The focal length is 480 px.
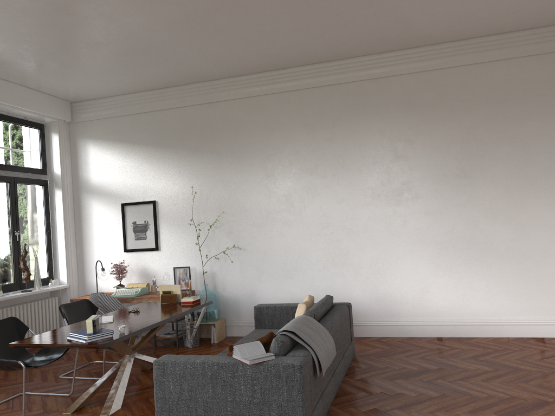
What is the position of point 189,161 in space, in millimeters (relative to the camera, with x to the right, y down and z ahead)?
(-1401, -904, 7644)

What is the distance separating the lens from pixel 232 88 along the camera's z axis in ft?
24.3

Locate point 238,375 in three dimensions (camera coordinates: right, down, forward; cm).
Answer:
(-29, 118, 363)

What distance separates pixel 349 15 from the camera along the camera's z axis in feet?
17.9

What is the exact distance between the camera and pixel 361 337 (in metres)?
6.80

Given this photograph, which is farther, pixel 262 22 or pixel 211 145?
pixel 211 145

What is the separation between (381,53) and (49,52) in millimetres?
4377

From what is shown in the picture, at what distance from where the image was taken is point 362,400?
4438mm

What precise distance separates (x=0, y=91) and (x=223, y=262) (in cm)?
400

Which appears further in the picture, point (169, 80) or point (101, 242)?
point (101, 242)

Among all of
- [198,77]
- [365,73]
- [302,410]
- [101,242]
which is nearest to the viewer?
[302,410]

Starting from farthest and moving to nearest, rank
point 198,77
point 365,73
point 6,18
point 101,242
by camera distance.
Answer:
point 101,242, point 198,77, point 365,73, point 6,18

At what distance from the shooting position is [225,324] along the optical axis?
7.35 m

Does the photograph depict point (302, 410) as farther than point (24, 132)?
No

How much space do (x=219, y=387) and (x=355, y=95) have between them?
15.4ft

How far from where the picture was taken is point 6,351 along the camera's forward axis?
4.92 meters

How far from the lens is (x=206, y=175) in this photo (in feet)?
24.8

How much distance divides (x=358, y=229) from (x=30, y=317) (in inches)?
203

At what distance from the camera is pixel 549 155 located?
6185mm

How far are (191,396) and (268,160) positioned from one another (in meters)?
4.22

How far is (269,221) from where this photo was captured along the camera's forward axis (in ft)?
23.8

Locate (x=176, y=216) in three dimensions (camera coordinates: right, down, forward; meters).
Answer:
(-1.62, -0.03, 7.71)

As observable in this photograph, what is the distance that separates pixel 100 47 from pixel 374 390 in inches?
199
